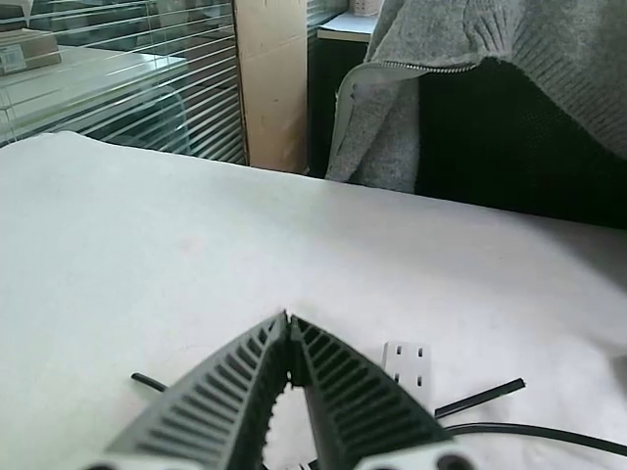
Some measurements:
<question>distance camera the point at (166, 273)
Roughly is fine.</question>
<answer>I'd say 35 centimetres.</answer>
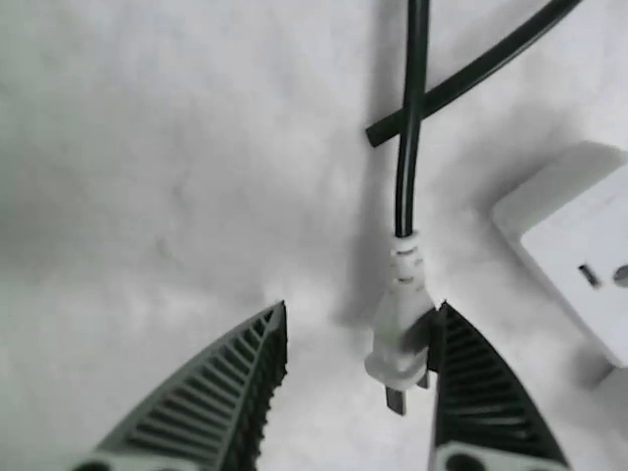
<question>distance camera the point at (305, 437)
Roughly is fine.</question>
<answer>I'd say 17 centimetres.</answer>
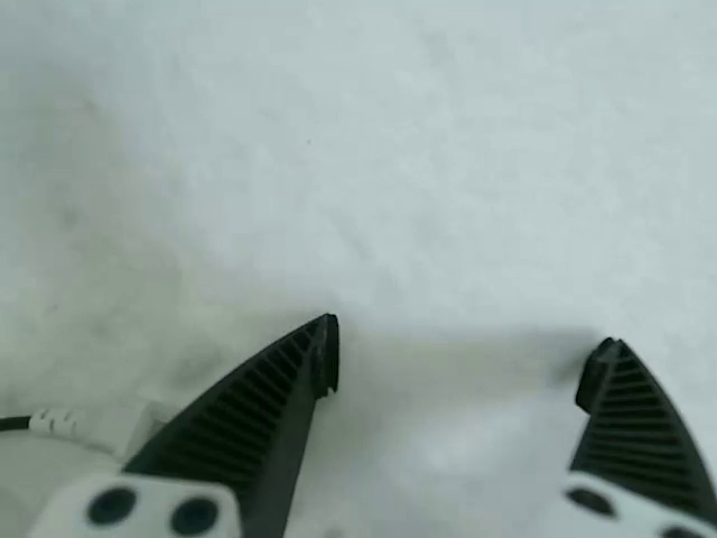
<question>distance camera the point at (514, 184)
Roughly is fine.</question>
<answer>I'd say 12 centimetres.</answer>
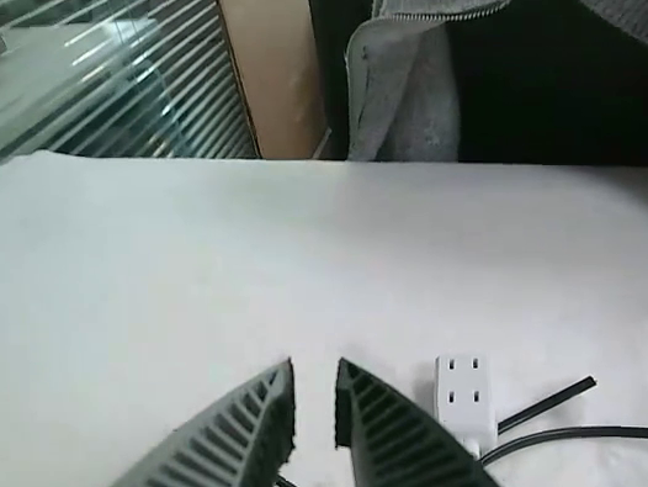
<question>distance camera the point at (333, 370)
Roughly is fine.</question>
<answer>I'd say 32 centimetres.</answer>
